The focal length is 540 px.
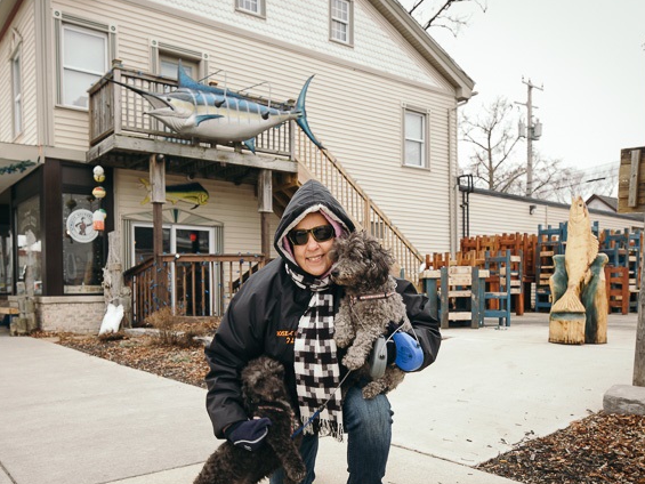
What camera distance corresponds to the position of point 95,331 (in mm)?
9600

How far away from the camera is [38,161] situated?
30.4 ft

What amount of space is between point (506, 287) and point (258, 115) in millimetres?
5482

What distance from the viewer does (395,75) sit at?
50.4 feet

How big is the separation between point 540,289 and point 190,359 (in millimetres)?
9579

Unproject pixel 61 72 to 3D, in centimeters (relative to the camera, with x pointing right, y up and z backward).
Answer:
(-484, 314, -967)

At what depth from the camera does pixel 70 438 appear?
10.9ft

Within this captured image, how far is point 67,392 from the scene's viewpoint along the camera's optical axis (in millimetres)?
4668

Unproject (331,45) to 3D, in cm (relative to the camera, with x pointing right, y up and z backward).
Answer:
(22, 509, -1404)

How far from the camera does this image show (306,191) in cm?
226

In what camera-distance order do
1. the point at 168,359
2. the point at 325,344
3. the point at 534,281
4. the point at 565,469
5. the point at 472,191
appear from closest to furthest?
1. the point at 325,344
2. the point at 565,469
3. the point at 168,359
4. the point at 534,281
5. the point at 472,191

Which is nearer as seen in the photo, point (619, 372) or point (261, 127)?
point (619, 372)

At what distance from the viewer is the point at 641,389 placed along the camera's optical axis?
399 centimetres

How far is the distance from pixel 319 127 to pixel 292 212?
11790 millimetres

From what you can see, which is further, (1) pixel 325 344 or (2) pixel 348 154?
(2) pixel 348 154

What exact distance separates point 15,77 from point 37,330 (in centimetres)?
565

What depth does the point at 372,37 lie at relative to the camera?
15045mm

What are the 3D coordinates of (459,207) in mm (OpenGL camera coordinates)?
(4191, 1067, -16967)

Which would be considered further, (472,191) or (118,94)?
(472,191)

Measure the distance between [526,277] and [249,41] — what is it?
8538 millimetres

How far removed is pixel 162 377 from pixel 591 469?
392cm

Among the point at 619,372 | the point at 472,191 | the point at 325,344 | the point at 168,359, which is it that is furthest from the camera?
the point at 472,191

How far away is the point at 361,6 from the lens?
588 inches
